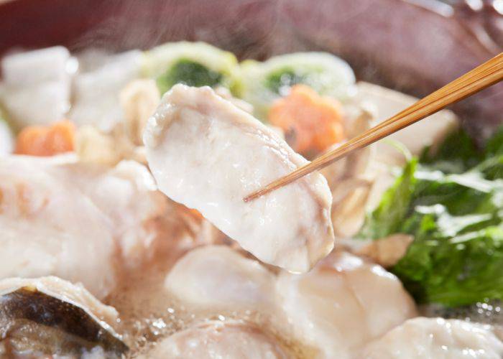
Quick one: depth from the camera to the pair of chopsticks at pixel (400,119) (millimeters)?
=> Roughly 257 millimeters from the viewpoint.
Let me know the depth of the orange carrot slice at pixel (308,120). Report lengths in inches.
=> It's roughly 17.1 inches from the lens.
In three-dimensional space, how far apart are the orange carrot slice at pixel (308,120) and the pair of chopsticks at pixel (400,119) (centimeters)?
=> ~17.8 centimeters
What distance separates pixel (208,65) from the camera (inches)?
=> About 18.2 inches.
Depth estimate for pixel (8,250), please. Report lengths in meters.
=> Somewhere near 0.317 meters.
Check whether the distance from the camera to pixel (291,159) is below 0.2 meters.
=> No.
